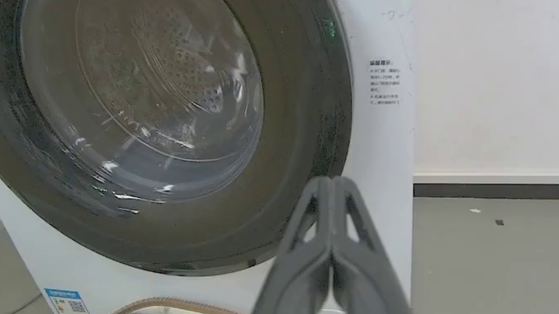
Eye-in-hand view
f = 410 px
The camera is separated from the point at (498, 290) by 28.7 inches.
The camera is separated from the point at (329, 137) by 15.7 inches.
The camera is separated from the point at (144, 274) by 25.0 inches.
